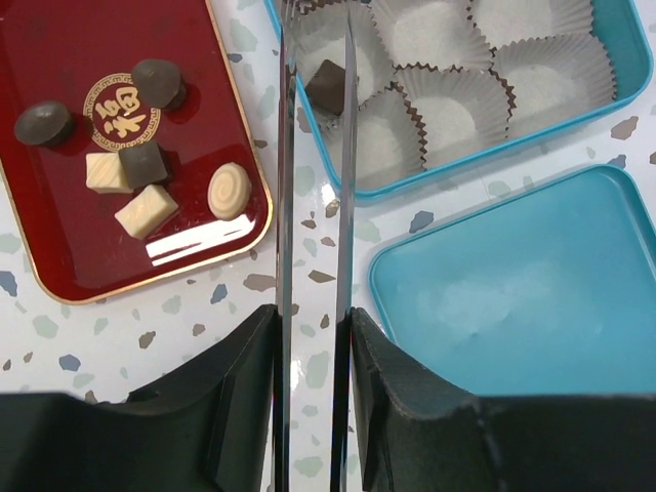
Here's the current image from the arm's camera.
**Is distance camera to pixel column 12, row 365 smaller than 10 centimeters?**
nope

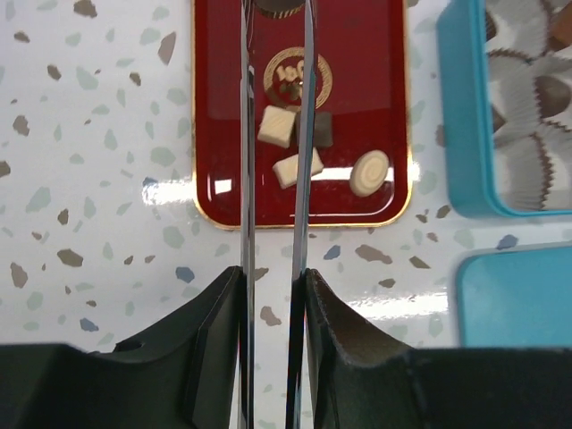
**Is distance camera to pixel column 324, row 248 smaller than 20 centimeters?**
nope

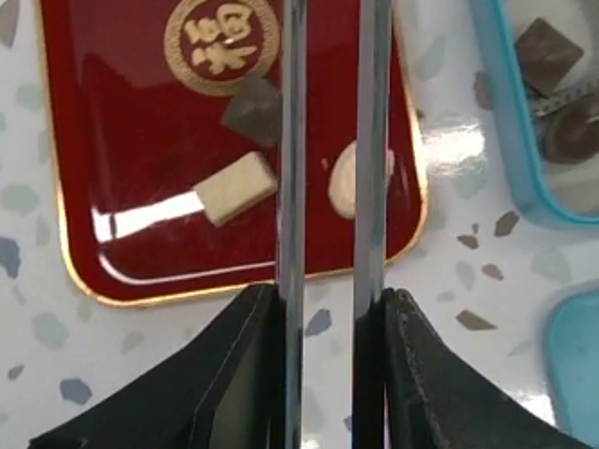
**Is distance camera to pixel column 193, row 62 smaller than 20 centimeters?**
nope

